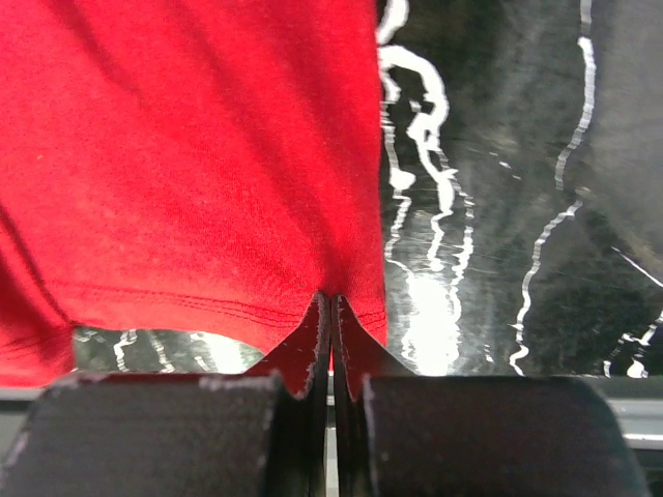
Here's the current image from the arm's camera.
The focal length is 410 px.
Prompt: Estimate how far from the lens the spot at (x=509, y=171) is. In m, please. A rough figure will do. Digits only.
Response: 0.13

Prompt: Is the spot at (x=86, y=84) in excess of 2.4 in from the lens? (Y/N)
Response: Y

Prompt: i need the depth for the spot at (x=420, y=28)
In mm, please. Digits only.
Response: 112

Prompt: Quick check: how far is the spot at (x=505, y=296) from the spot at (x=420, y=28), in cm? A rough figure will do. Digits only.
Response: 10

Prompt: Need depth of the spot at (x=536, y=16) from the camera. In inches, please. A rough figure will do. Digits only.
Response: 4

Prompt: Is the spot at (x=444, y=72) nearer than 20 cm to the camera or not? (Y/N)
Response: Y

